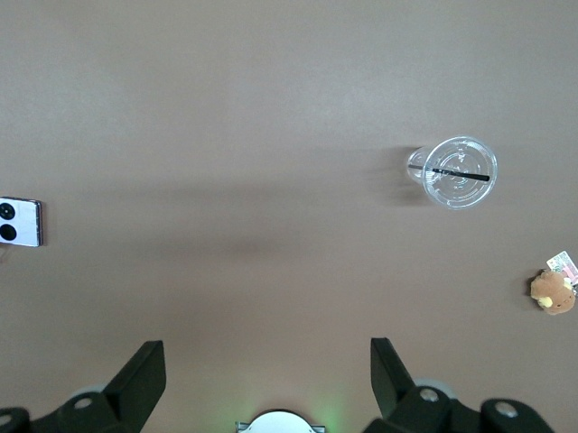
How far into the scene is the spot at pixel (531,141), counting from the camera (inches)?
22.8 in.

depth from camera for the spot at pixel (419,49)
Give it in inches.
21.9 in.

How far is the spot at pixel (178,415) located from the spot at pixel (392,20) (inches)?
33.5 in.

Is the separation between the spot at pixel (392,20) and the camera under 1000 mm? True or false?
True.

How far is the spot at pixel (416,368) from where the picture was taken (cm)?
68.3 cm.

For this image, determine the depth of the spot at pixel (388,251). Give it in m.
0.632 m.

